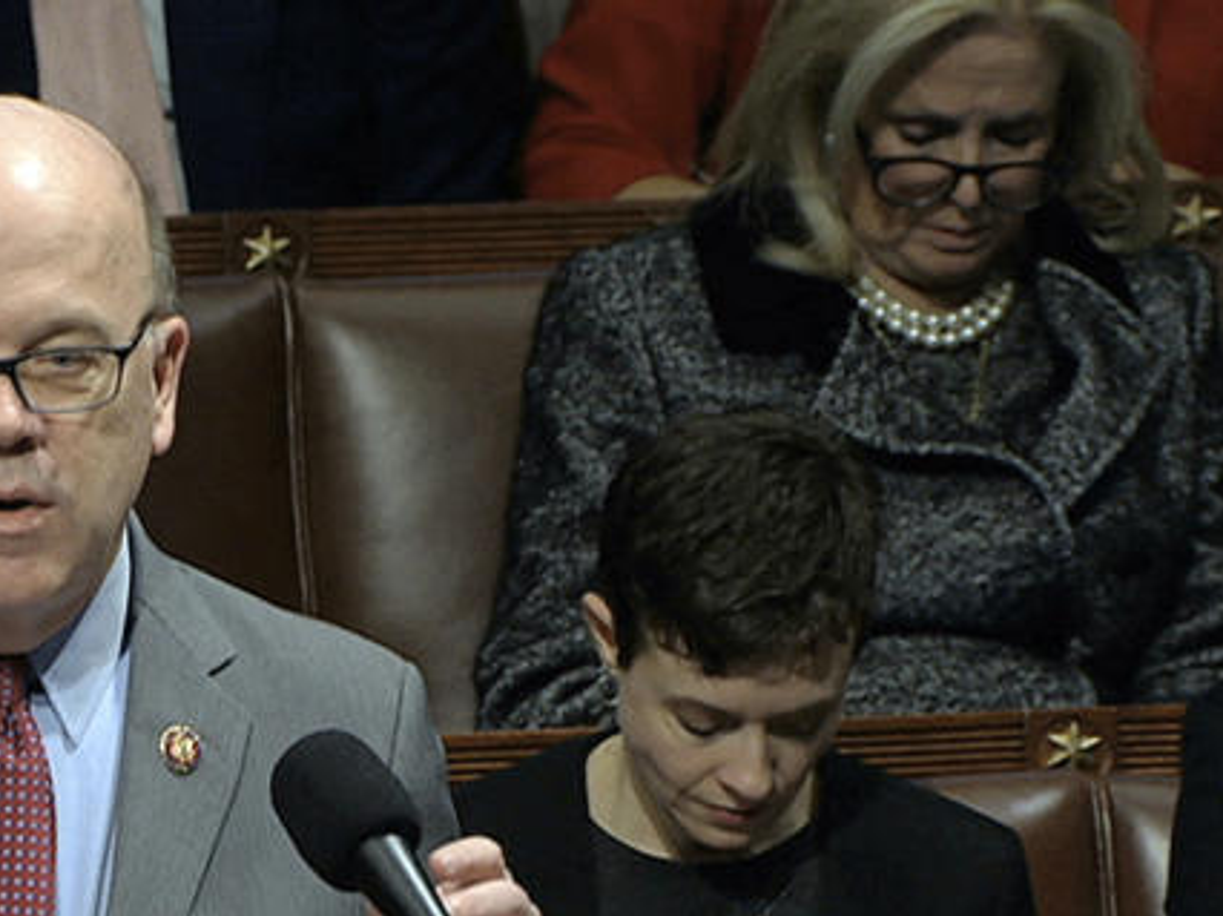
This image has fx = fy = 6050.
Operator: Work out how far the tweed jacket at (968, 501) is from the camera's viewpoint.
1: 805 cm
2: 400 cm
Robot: 2
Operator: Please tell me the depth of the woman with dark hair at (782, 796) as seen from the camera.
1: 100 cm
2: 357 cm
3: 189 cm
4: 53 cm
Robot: 2
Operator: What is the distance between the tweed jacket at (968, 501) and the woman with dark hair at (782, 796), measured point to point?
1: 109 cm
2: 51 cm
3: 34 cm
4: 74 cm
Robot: 2
